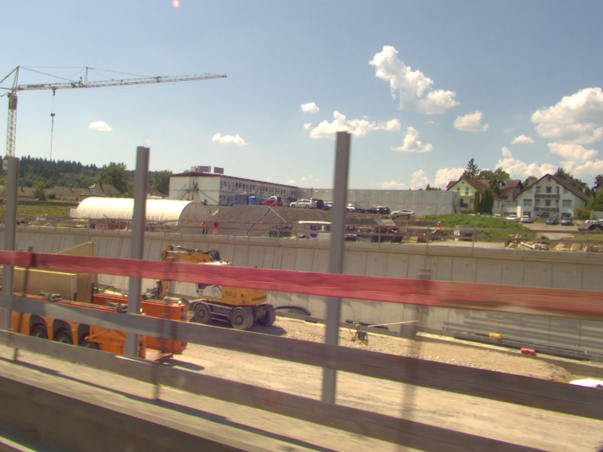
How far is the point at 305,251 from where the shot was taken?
3253cm

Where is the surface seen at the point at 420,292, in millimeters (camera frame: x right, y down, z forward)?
(7003, 3761, 28998)

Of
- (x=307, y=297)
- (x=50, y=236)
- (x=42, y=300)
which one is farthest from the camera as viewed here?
(x=50, y=236)

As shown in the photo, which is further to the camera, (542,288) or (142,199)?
(542,288)

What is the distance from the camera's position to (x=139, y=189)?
35.3 feet

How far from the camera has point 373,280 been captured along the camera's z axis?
30.3 meters

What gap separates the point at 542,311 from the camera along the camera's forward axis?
2641 centimetres

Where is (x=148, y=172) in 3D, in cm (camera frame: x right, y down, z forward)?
(-366, -123, 1091)

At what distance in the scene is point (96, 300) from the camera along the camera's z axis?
60.9 ft

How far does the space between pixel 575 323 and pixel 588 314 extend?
0.76 metres

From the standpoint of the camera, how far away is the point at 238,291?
920 inches

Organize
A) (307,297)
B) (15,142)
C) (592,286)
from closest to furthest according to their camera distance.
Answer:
(592,286)
(307,297)
(15,142)

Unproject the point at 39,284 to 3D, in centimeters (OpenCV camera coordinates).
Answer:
(-1063, 229, 1812)

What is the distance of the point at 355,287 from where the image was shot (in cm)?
3064

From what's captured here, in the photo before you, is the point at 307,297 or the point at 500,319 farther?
the point at 307,297

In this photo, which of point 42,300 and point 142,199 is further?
point 42,300

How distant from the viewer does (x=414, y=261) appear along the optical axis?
2950 cm

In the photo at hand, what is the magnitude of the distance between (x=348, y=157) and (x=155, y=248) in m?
32.2

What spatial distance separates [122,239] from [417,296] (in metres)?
25.6

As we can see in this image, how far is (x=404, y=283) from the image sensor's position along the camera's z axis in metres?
29.5

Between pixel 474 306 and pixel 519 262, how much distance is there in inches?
130

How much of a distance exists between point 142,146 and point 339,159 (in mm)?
4775

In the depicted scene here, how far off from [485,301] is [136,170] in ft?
74.0
